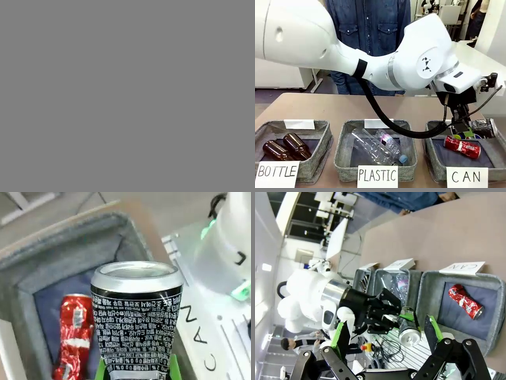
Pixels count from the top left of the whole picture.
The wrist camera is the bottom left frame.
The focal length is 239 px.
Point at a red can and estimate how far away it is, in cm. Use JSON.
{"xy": [74, 336], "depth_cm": 33.0}
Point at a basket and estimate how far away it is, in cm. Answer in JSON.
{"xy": [9, 285], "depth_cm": 35.7}
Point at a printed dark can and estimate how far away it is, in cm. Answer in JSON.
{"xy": [137, 340], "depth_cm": 11.4}
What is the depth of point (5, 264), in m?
0.321
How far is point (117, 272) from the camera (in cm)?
11.4
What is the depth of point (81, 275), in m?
0.385
